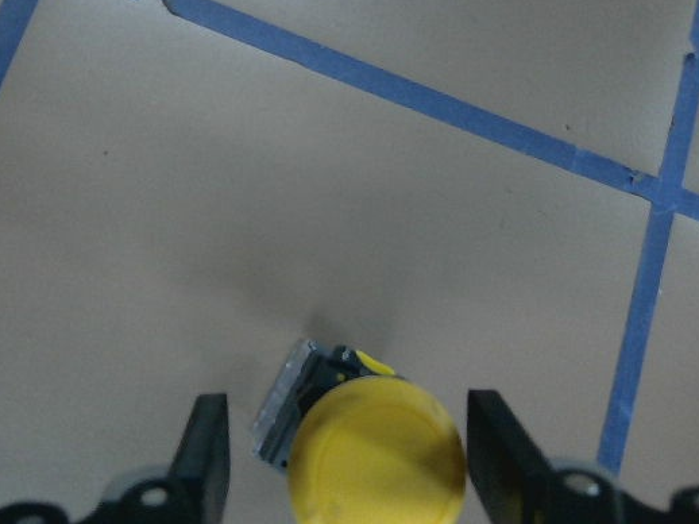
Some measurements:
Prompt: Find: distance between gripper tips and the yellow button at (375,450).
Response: The fingertips are 20 millimetres from the yellow button at (375,450).

